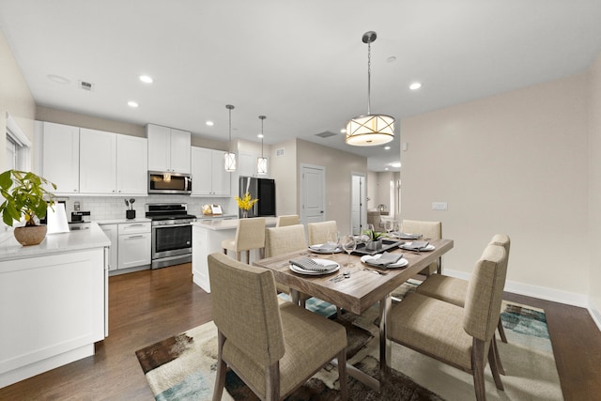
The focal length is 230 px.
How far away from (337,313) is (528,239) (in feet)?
8.75

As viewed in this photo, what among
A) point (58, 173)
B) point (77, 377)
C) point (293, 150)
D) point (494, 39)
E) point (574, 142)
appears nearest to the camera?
point (77, 377)

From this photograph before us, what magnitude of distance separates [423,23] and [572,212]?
9.20 ft

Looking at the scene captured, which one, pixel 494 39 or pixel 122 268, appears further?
pixel 122 268

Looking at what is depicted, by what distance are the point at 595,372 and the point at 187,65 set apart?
4256mm

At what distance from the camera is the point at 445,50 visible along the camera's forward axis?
221 cm

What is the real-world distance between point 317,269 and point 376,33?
198 centimetres

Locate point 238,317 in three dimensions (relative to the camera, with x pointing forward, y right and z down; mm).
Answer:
(1049, -279, 525)

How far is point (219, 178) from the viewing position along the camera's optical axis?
207 inches

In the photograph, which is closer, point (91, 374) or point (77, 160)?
point (91, 374)

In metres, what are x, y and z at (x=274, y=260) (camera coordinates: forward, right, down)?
(1.72, -0.19, 0.44)

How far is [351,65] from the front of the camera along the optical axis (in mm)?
2463

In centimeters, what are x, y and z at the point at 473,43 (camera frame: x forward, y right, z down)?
(210, 155, -141)

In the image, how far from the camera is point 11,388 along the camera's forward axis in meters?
1.53

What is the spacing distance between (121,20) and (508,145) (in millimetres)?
4368

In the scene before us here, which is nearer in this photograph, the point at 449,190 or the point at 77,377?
the point at 77,377

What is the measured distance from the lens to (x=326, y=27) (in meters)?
1.93

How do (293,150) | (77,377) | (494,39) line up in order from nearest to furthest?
(77,377) < (494,39) < (293,150)

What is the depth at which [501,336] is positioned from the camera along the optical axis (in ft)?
6.29

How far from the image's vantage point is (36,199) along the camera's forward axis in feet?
5.44

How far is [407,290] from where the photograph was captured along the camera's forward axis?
9.66 feet

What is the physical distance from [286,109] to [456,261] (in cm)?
346

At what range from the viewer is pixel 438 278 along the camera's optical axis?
2064 millimetres
